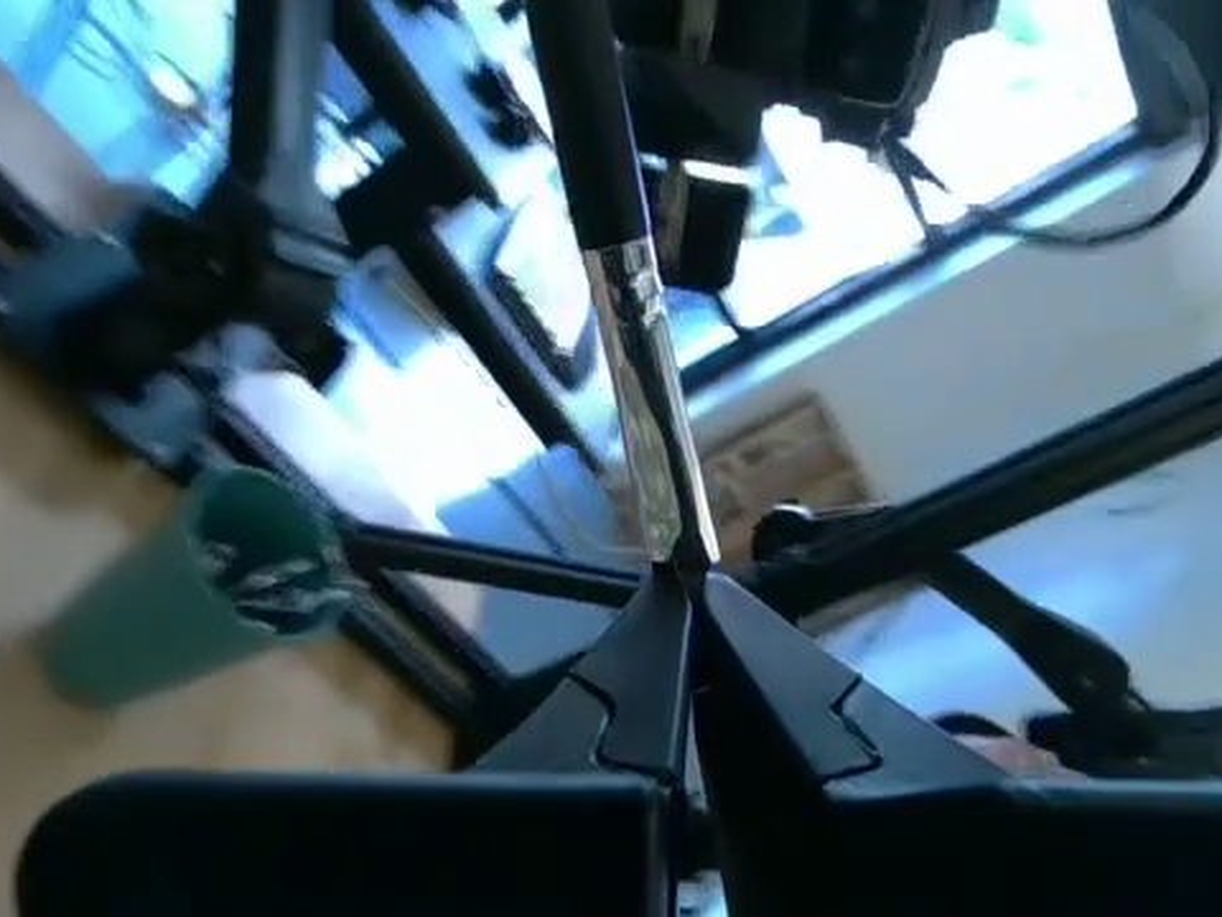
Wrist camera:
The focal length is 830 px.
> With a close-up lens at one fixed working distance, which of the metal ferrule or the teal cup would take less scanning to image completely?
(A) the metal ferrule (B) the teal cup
A
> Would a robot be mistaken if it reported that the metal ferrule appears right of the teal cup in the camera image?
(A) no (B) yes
A
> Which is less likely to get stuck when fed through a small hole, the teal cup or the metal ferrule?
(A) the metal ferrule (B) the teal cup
A
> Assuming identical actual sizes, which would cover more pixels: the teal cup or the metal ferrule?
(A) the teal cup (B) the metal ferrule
B
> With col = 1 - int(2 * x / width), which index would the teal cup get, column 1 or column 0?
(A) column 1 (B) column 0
A
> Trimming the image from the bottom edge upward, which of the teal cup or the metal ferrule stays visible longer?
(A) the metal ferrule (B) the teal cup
A
